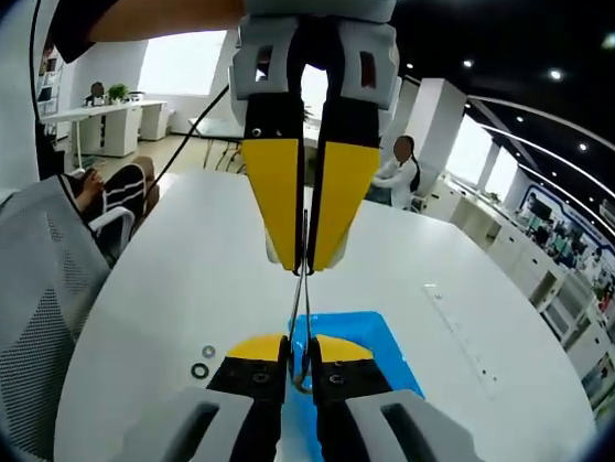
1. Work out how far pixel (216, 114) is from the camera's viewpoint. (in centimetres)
361.5 cm, roughly.
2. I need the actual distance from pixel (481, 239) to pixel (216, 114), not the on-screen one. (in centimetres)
About 481.5 cm.
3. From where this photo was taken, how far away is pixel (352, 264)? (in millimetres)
Roughly 455 mm from the viewpoint.
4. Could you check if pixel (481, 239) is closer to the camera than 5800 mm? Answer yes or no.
Yes
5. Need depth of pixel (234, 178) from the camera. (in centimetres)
67.5 cm.
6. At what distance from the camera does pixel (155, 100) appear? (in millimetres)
It's roughly 3143 mm from the lens.
